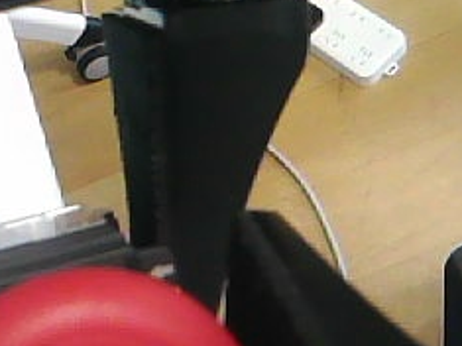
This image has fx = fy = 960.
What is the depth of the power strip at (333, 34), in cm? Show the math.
True span ≈ 8.7 cm
Edges: (319, 56), (355, 2)
Span in the image = sqrt((355 - 319)^2 + (56 - 2)^2) = 65 px
Distance = focal length * true span / span in the image = 960 * 8.7 / 65 = 128.5 cm
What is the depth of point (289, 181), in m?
1.185
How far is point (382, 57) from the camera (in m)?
1.201
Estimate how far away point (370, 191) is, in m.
1.152
